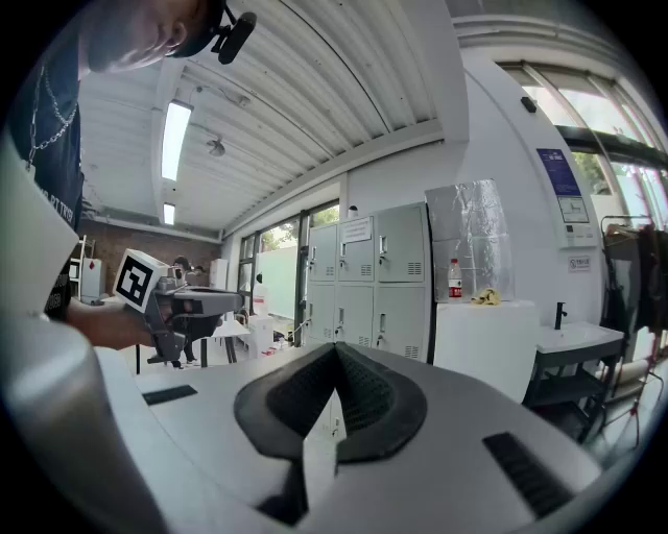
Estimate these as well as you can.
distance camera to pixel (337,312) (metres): 1.07
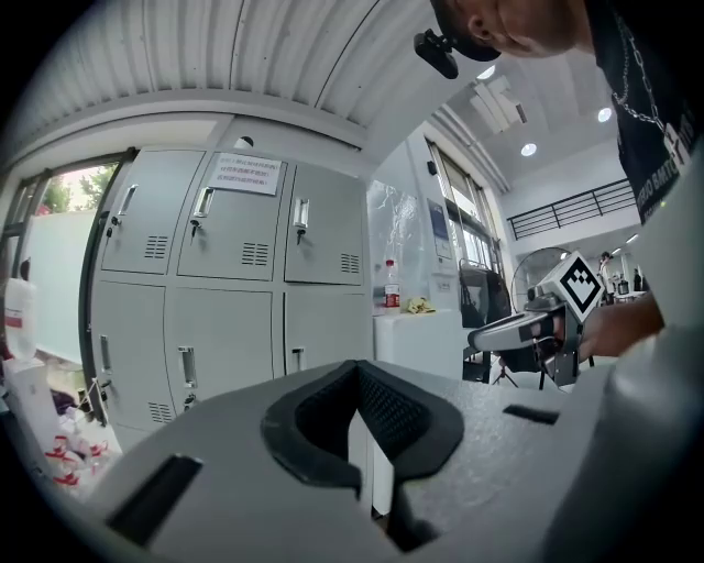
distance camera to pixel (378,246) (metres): 0.73
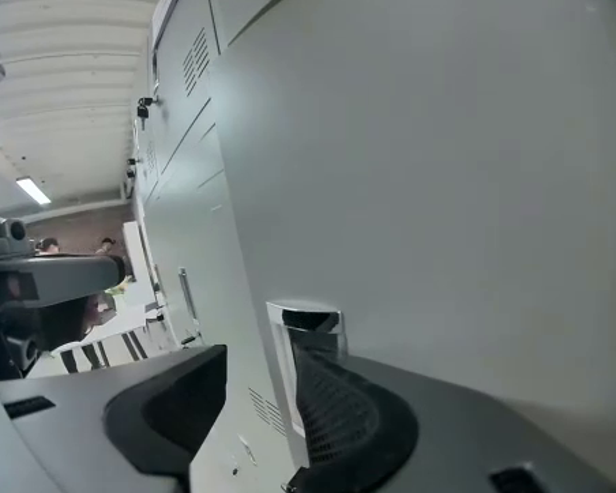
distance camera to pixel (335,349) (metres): 0.11
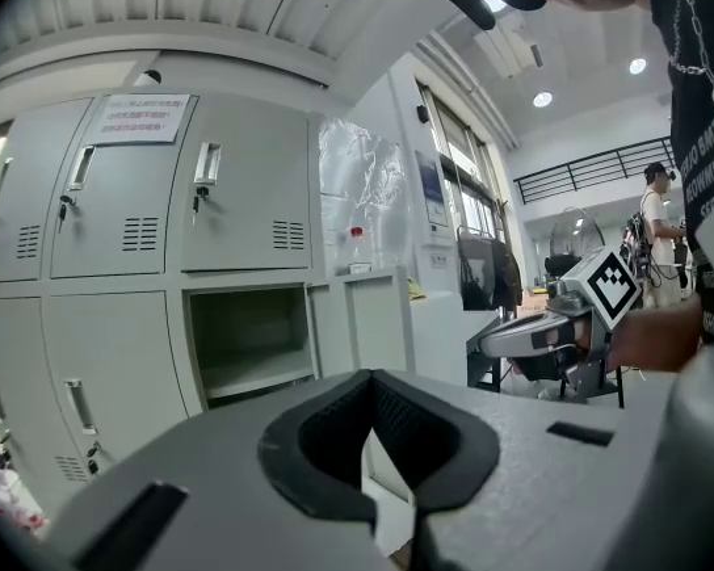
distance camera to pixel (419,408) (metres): 0.07
